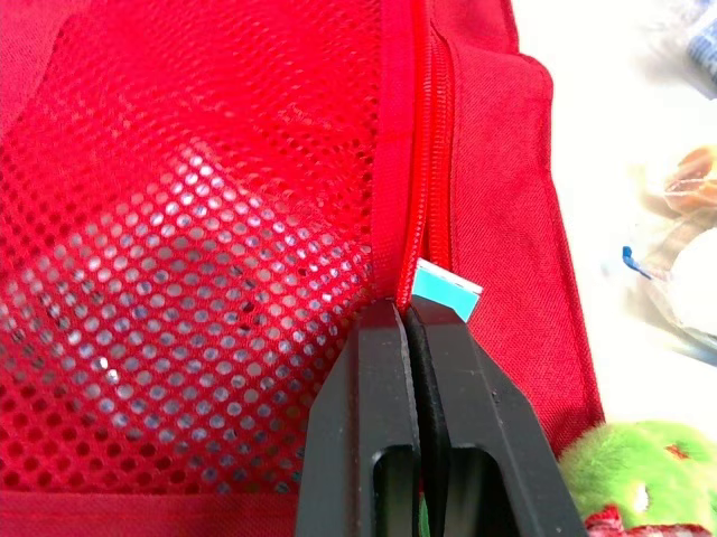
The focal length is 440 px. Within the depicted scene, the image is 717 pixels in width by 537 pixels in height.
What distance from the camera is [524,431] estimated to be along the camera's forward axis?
0.06 meters

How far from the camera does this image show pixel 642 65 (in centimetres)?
16.9

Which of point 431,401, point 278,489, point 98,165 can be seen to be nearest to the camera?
point 431,401

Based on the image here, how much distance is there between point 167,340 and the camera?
0.09m

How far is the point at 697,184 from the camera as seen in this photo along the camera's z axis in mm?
135

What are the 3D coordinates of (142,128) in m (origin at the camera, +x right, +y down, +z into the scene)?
(-0.058, -0.038, 0.115)

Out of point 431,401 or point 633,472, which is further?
point 633,472

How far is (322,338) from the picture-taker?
95mm

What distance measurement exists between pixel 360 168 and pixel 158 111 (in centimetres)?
5.7

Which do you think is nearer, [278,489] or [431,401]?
[431,401]

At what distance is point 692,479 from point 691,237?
78 mm

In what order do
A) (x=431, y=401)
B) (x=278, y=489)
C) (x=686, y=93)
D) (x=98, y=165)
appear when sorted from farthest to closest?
(x=686, y=93), (x=98, y=165), (x=278, y=489), (x=431, y=401)

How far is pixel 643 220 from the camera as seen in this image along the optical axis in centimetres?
13.4

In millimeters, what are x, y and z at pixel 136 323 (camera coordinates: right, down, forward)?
(-49, 12, 95)

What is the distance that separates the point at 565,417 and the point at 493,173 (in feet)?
0.22

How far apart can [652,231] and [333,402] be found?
4.73 inches

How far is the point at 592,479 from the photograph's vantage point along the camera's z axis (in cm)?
8.9

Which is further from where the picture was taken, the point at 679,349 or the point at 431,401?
the point at 679,349

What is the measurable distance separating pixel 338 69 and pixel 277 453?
0.337ft

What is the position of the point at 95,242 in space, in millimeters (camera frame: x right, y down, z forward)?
(-62, -7, 101)

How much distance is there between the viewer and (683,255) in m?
0.13

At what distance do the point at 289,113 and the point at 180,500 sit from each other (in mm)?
95

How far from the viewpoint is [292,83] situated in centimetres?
12.3
